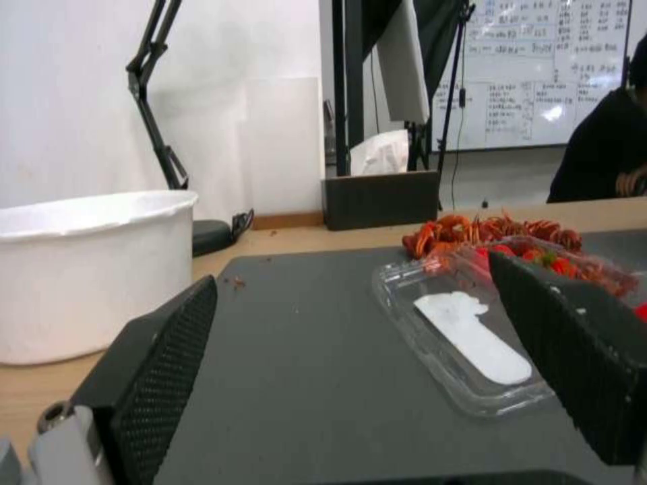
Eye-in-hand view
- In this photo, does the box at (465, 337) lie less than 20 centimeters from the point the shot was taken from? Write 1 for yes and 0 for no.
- 0
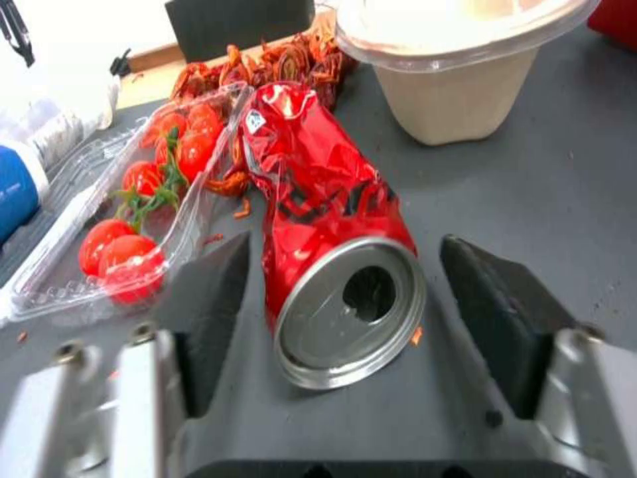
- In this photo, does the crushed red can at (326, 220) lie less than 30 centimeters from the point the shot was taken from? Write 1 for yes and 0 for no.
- 1
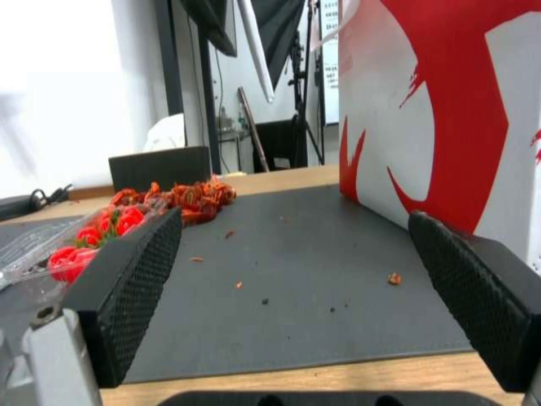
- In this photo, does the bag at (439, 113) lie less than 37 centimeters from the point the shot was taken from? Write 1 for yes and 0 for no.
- 1
